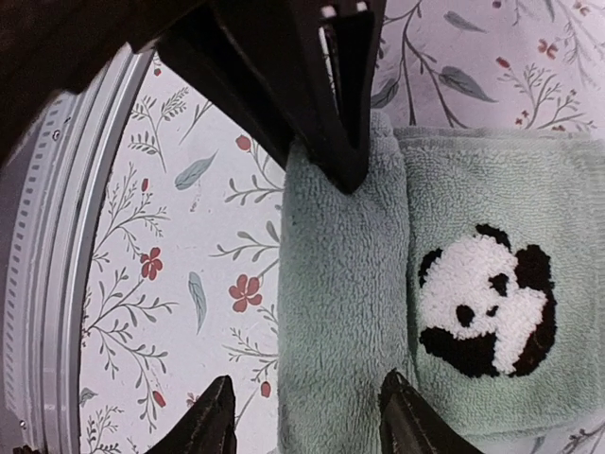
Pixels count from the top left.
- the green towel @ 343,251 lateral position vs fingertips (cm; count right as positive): 1.2
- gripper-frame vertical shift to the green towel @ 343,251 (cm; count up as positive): 3.6
